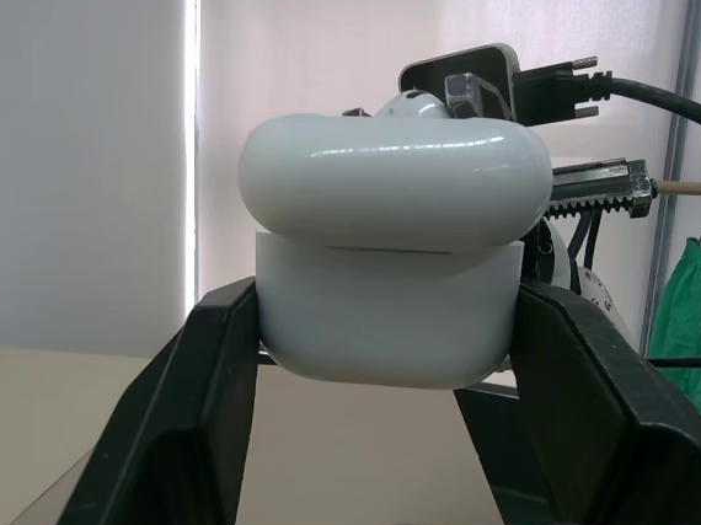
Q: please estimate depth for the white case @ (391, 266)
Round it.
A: Around 9cm.
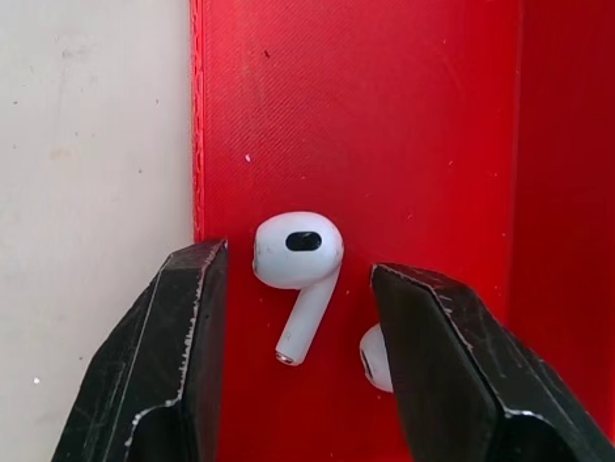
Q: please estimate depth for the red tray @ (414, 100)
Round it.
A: Around 11cm.
